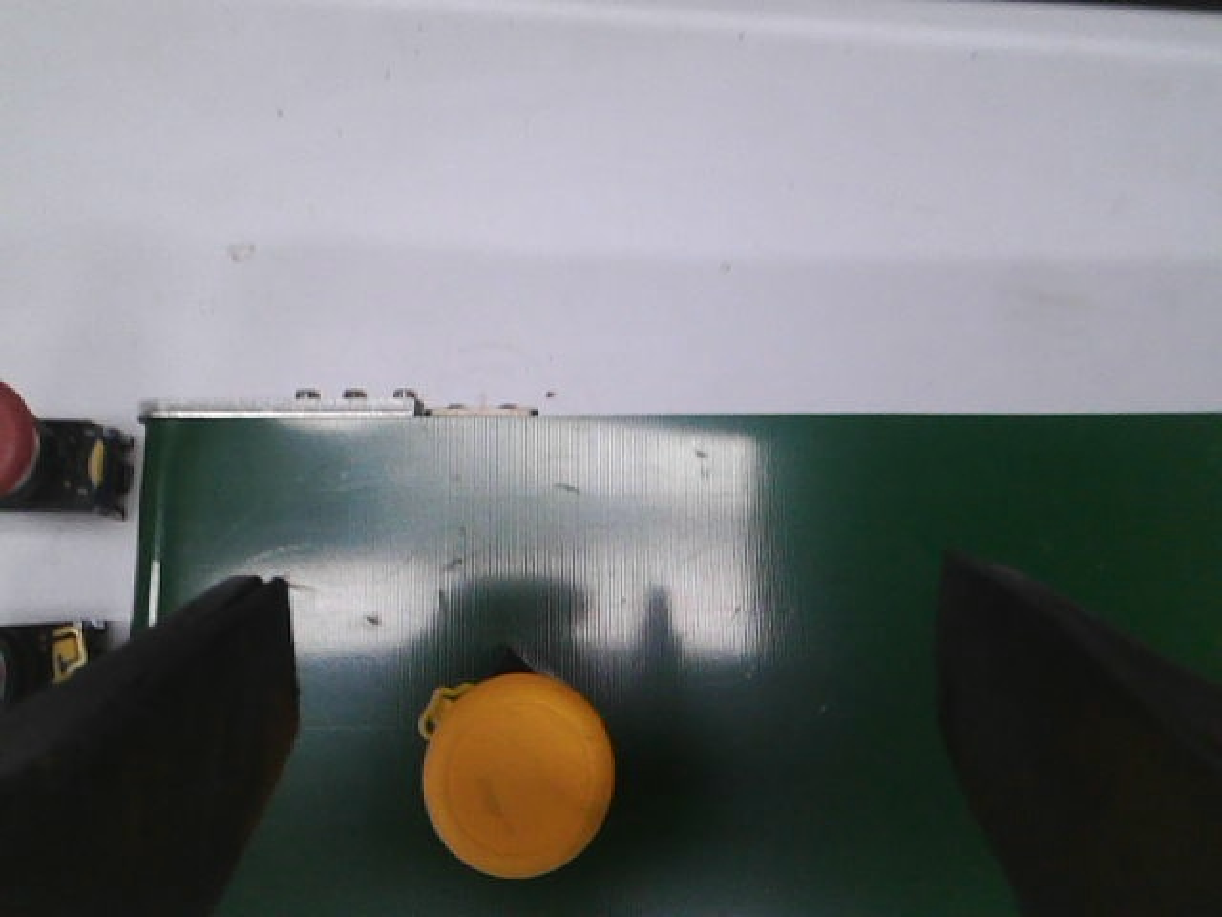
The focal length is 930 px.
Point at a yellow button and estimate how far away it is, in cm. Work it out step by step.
Position in the image: (520, 763)
Opposite edges: (424, 776), (613, 776)
Apparent span = 613 - 424 = 189 px
Physical span ≈ 3.5 cm
Distance from the camera = focal length × physical span / apparent span = 930 × 3.5 / 189 = 17.2 cm
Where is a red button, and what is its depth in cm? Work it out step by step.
Position in the image: (20, 430)
Opposite edges: (19, 396), (19, 486)
Apparent span = 486 - 396 = 90 px
Physical span ≈ 2.4 cm
Distance from the camera = focal length × physical span / apparent span = 930 × 2.4 / 90 = 24.8 cm
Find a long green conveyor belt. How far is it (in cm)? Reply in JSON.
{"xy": [722, 577], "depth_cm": 26.6}
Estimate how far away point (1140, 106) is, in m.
0.383
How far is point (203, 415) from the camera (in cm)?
26.1
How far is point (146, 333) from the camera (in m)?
0.332
